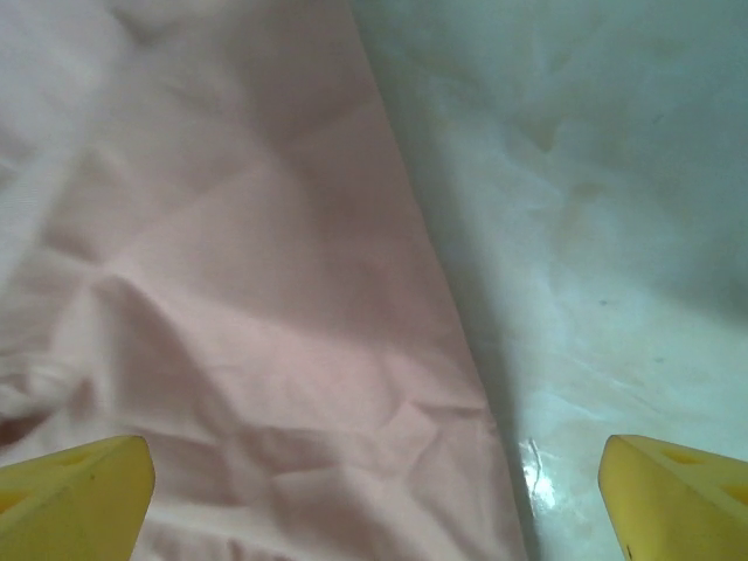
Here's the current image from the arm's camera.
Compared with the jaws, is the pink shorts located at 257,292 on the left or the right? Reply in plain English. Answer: Horizontally, the pink shorts located at 257,292 is offset from the gripper to the left.
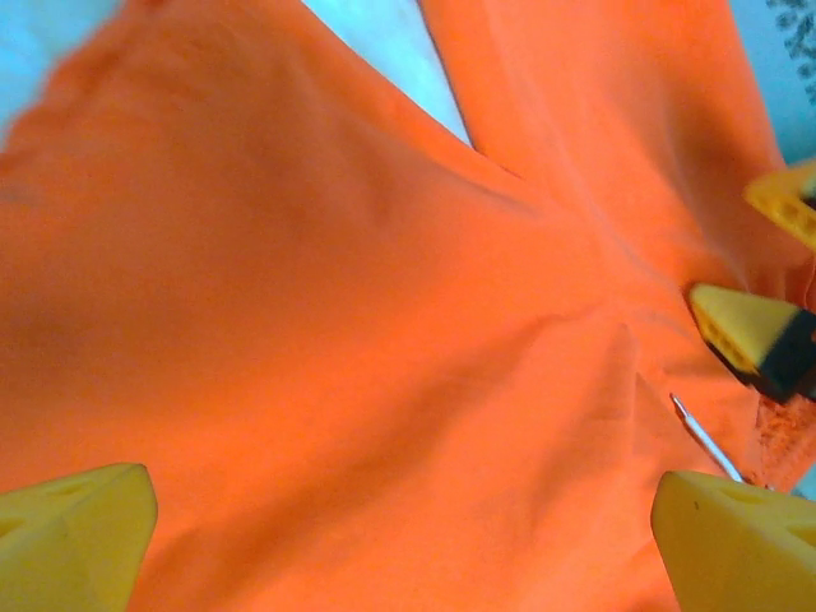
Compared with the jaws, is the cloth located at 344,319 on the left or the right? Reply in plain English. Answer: Horizontally, the cloth located at 344,319 is offset from the gripper to the left.
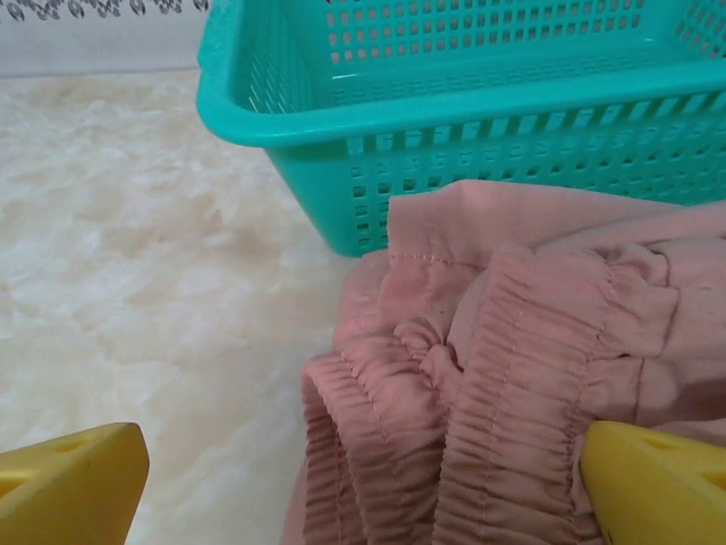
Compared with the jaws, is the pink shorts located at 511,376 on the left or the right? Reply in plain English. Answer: Horizontally, the pink shorts located at 511,376 is offset from the gripper to the right.
